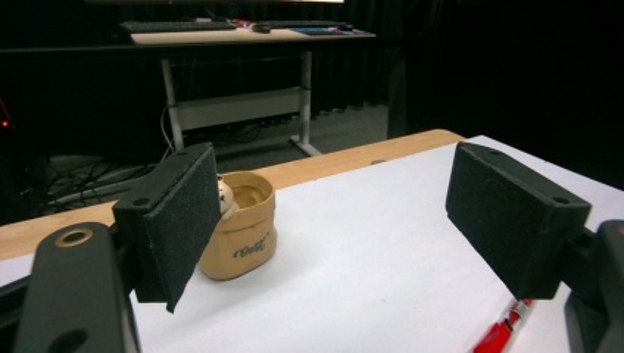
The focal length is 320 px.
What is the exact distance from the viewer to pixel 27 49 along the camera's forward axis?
2.621 ft

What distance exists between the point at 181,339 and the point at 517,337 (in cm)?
27.5

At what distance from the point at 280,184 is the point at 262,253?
0.190m

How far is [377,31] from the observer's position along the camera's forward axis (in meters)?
2.447

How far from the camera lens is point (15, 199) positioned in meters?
1.137

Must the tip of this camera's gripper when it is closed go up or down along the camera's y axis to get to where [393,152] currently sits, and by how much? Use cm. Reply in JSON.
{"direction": "up", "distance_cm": 4.2}

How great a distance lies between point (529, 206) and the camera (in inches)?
2.45

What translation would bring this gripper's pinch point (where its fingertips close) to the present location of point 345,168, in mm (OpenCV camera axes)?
(52, -10, 435)

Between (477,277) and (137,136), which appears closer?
(477,277)

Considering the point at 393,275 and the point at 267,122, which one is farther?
the point at 267,122

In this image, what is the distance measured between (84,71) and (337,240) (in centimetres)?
162.8

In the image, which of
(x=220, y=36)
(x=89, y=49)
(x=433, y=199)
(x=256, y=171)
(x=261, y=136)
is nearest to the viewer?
(x=433, y=199)

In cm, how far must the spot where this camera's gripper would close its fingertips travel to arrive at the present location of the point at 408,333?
22.1

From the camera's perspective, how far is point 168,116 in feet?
5.628

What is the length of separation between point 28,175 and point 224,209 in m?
1.720

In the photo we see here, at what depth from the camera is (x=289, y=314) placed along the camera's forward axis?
27.7cm

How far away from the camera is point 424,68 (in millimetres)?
1390

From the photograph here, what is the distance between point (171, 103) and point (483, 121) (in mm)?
1364

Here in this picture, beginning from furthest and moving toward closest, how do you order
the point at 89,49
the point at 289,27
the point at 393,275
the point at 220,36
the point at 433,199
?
the point at 289,27, the point at 220,36, the point at 89,49, the point at 433,199, the point at 393,275

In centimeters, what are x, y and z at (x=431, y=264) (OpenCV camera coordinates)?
(12.6, 9.2, 33.4)

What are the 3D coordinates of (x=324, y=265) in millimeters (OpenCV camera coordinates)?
(13, 91, 327)

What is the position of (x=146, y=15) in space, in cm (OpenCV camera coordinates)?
(-80.9, -79.1, 155.1)

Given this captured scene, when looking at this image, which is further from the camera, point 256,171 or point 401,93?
point 401,93

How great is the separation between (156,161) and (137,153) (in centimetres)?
12.7

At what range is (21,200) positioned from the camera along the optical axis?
1161mm

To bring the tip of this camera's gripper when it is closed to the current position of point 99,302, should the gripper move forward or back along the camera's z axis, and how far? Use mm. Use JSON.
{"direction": "back", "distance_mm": 61}

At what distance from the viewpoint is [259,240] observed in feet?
0.979
